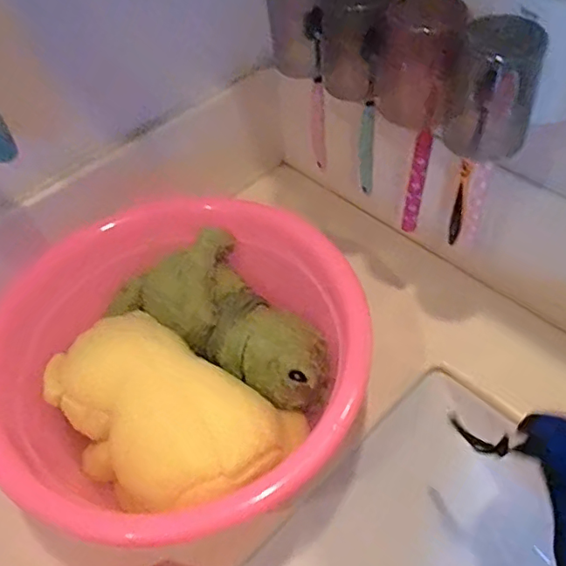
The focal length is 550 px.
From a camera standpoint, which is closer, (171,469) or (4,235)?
(171,469)

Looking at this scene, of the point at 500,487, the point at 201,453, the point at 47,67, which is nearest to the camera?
the point at 201,453

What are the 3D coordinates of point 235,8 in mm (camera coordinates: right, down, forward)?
(-53, -308, 623)

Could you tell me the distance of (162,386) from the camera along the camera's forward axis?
1.528 ft

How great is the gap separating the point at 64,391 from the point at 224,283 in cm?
17.5

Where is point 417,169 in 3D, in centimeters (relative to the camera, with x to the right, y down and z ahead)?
(12.4, -10.4, 50.3)

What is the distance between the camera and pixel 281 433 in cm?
47.2

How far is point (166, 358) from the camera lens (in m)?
0.47

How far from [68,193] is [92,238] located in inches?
4.17

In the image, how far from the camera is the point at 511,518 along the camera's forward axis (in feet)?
1.99

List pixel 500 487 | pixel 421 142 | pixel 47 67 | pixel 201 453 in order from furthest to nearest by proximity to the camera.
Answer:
pixel 500 487 → pixel 47 67 → pixel 421 142 → pixel 201 453

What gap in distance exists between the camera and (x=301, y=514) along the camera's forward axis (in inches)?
20.43

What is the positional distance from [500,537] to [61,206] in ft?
2.04

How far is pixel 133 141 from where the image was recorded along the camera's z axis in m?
0.65

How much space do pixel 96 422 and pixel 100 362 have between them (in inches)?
2.04

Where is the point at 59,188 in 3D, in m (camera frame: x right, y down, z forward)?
(-0.247, -0.105, 0.615)

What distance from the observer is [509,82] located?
404 millimetres

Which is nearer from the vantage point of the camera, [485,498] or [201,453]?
[201,453]

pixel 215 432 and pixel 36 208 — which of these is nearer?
pixel 215 432

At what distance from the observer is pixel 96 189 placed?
25.39 inches

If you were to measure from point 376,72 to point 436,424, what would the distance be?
36.6 cm

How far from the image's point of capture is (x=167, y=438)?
0.45 meters

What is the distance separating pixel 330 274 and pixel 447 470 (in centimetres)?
27.5
